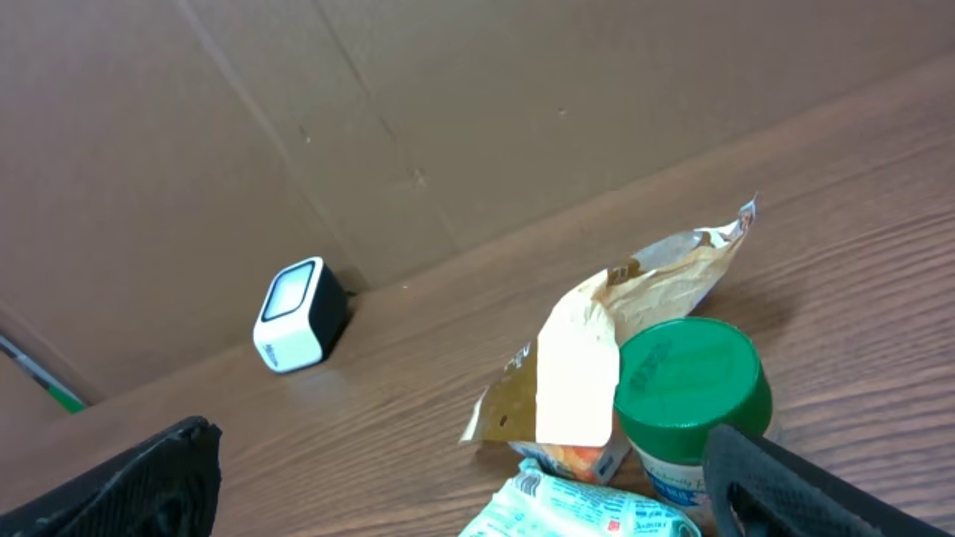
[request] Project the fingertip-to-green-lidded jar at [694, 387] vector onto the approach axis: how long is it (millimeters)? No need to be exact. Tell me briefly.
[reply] About 90 mm, forward only.
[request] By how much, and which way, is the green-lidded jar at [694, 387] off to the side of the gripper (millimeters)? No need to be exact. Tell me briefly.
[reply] Just about 91 mm to the right.
